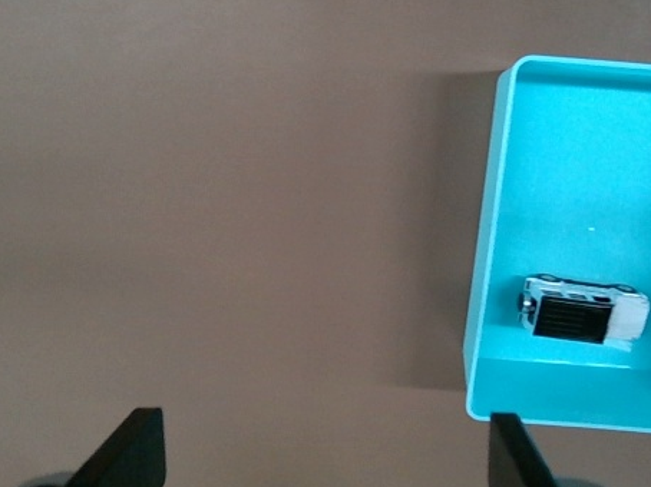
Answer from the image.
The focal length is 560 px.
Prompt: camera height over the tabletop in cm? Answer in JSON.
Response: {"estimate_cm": 54.7}

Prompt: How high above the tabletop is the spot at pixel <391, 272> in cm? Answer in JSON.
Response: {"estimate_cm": 0.0}

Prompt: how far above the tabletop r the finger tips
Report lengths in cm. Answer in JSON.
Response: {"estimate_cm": 40.4}

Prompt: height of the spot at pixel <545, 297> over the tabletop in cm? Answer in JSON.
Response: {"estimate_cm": 5.1}

